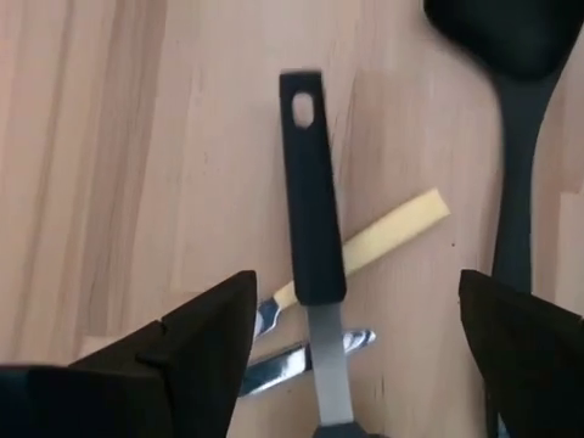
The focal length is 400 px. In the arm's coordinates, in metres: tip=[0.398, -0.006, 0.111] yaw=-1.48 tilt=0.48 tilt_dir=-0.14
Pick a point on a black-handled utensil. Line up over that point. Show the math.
Black-handled utensil: pixel (314, 229)
Going straight down, the gripper lands at: (324, 281)
Offset right in the picture ≈ -0.006 m
Offset up in the picture ≈ 0.026 m
Picture right, in the arm's axes = (cos(yaw), sin(yaw)) = (cos(-1.48), sin(-1.48)) = (0.091, -0.996)
Picture up, in the arm's axes = (-sin(yaw), cos(yaw)) = (0.996, 0.091)
Move = offset right × picture right + offset up × picture up = -0.006 × (0.091, -0.996) + 0.026 × (0.996, 0.091) = (0.025, 0.008) m
Target = tip + move = (0.398, -0.006) + (0.025, 0.008) = (0.423, 0.002) m
Length of the move = √(0.025² + 0.008²) = 0.026 m
Lined up before the move (within 0.02 m)? 0.026 ≥ 0.02, so no
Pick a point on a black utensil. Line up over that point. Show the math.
Black utensil: pixel (517, 34)
Going straight down, the gripper lands at: (324, 281)
Offset right in the picture ≈ 0.111 m
Offset up in the picture ≈ 0.137 m
Picture right, in the arm's axes = (cos(yaw), sin(yaw)) = (cos(-1.48), sin(-1.48)) = (0.091, -0.996)
Picture up, in the arm's axes = (-sin(yaw), cos(yaw)) = (0.996, 0.091)
Move = offset right × picture right + offset up × picture up = 0.111 × (0.091, -0.996) + 0.137 × (0.996, 0.091) = (0.147, -0.098) m
Target = tip + move = (0.398, -0.006) + (0.147, -0.098) = (0.545, -0.104) m
Length of the move = √(0.147² + (-0.098)²) = 0.177 m
Lined up before the move (within 0.02 m)? 0.177 ≥ 0.02, so no
